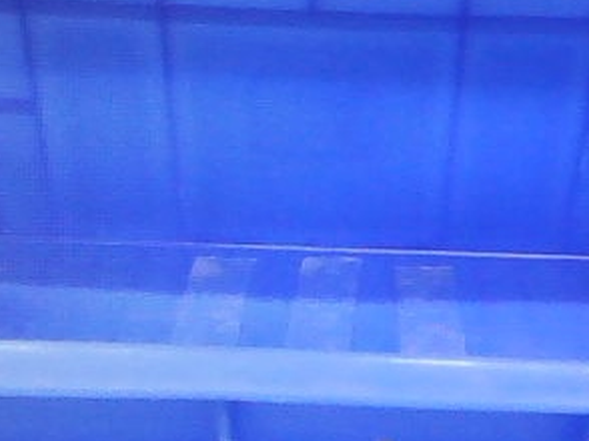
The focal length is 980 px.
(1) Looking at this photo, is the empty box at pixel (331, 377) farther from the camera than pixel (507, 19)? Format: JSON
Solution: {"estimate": false}
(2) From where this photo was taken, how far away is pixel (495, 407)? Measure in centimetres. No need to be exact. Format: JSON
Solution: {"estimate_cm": 16}
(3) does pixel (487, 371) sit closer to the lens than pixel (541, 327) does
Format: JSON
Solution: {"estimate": true}
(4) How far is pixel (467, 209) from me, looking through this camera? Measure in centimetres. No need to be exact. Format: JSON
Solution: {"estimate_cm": 47}
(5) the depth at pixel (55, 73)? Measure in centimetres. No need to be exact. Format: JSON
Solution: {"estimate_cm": 46}
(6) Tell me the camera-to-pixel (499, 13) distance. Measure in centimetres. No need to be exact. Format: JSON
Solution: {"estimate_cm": 43}
